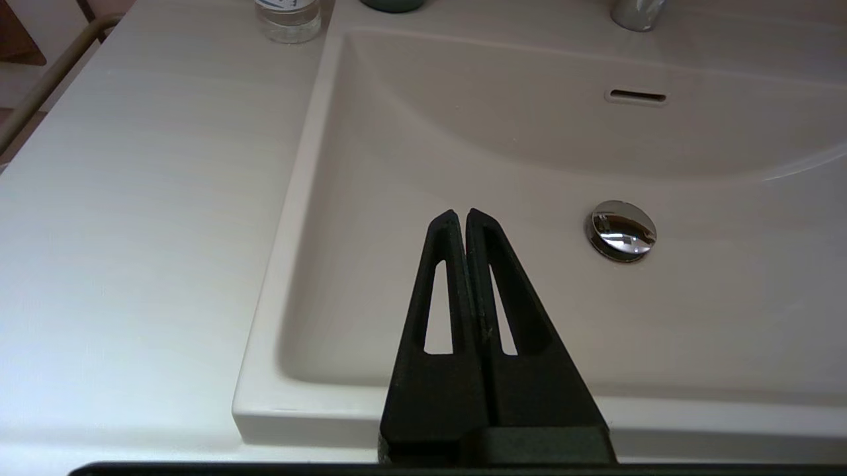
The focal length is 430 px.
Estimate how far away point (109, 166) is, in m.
0.356
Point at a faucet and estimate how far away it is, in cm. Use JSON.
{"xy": [642, 22], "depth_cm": 42.9}
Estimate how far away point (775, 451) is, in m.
0.243
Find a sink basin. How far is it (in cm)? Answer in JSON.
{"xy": [501, 118], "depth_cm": 44.3}
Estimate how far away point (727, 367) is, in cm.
37.1
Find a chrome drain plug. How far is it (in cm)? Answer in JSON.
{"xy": [619, 223], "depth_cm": 44.0}
